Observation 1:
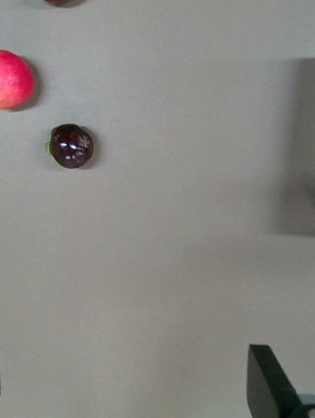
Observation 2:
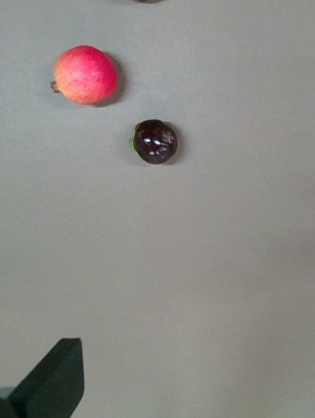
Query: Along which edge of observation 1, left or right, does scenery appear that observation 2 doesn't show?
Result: Right
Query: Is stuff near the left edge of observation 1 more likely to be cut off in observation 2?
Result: No
